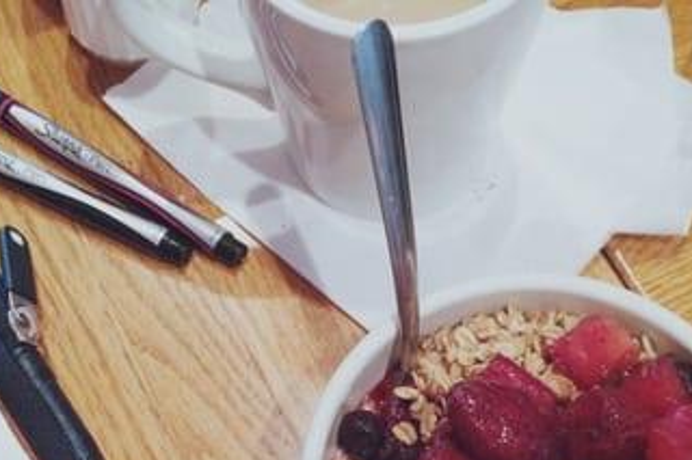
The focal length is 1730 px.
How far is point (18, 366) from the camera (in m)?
0.539
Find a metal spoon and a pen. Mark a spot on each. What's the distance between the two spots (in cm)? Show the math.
Metal spoon: pixel (388, 178), depth ≈ 46.7 cm
Pen: pixel (9, 169), depth ≈ 56.4 cm
Difference across the image ≈ 12.1 cm
Depth difference = 56.4 - 46.7 = 9.7 cm
Straight-line distance = √(difference across the image² + depth difference²) = √(12.1² + 9.7²) = 15.5 cm
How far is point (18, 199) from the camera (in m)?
0.570
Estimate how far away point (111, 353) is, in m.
0.551
